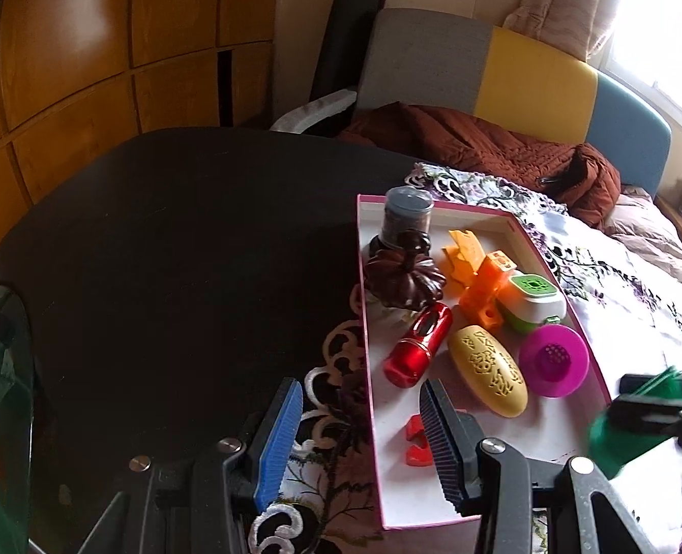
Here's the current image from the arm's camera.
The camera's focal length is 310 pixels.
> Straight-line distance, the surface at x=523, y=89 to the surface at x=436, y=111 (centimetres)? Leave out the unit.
32.2
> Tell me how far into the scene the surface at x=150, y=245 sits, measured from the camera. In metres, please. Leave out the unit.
0.303
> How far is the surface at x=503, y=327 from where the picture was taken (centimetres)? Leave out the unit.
24.1
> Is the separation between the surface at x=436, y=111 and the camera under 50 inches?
Yep
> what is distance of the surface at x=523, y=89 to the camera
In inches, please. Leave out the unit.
28.4
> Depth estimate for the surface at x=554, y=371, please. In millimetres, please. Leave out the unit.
187
